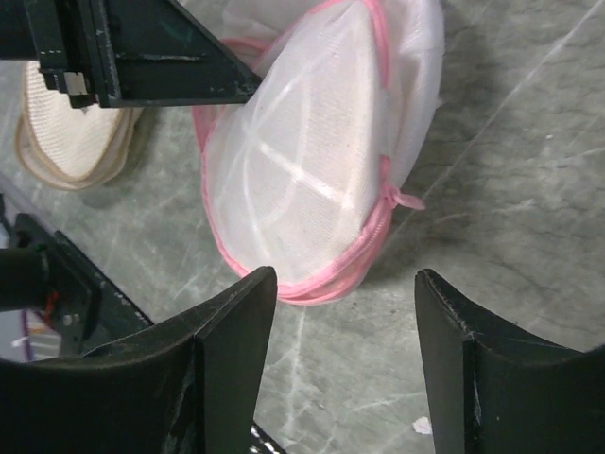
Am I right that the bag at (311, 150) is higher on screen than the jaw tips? yes
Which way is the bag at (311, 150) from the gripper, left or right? left
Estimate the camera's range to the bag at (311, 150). roughly 16.6 cm
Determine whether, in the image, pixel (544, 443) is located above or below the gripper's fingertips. below
